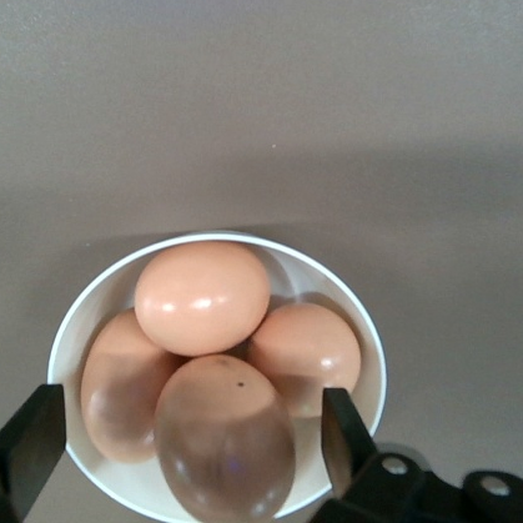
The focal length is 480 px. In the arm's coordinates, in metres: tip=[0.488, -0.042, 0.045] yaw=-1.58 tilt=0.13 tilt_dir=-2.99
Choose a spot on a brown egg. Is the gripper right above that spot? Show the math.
Brown egg: pixel (224, 426)
Where the gripper would land: (197, 401)
Gap right in the picture ≈ 0.009 m
Gap up in the picture ≈ 0.007 m, ignoring height (the point only appears below the landing spot because of the viewpoint)
Picture right, in the arm's axes = (cos(yaw), sin(yaw)) = (cos(-1.58), sin(-1.58)) = (-0.009, -1.000)
Picture up, in the arm's axes = (-sin(yaw), cos(yaw)) = (1.000, -0.009)
Move = gap right * picture right + gap up * picture up = 0.009 * (-0.009, -1.000) + 0.007 * (1.000, -0.009) = (0.007, -0.009) m
Target = tip + move = (0.488, -0.042) + (0.007, -0.009) = (0.495, -0.051) m
Distance to move = sqrt(0.007^2 + (-0.009)^2) = 0.011 m
Lined up (within 0.02 m)? 0.011 < 0.02, so yes
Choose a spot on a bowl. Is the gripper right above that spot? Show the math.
Bowl: pixel (298, 278)
Where the gripper would land: (197, 401)
Gap right in the picture ≈ 0.040 m
Gap up in the picture ≈ 0.030 m
Picture right, in the arm's axes = (cos(yaw), sin(yaw)) = (cos(-1.58), sin(-1.58)) = (-0.009, -1.000)
Picture up, in the arm's axes = (-sin(yaw), cos(yaw)) = (1.000, -0.009)
Move = gap right * picture right + gap up * picture up = 0.040 * (-0.009, -1.000) + 0.030 * (1.000, -0.009) = (0.030, -0.040) m
Target = tip + move = (0.488, -0.042) + (0.030, -0.040) = (0.518, -0.082) m
Distance to move = sqrt(0.030^2 + (-0.040)^2) = 0.050 m
Lined up (within 0.02 m)? 0.050 >= 0.02, so no
